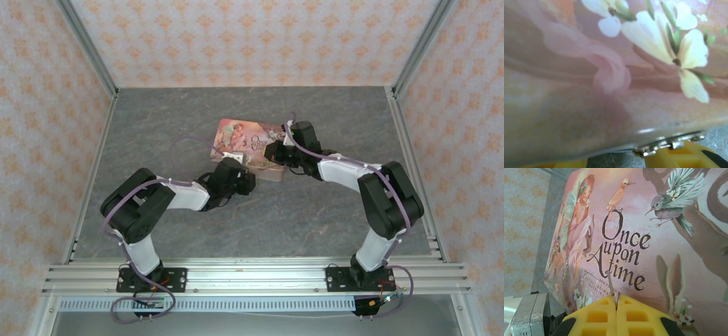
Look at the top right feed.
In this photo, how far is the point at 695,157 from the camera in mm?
58

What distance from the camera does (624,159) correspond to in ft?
0.344

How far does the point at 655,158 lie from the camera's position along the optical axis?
0.065 m

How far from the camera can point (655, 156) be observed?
0.216ft

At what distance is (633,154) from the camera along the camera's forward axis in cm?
10.8

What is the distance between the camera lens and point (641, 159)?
0.110 m

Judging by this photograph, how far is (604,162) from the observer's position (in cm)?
10.0

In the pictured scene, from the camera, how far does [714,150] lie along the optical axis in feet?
0.450

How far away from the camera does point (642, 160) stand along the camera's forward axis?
110 mm
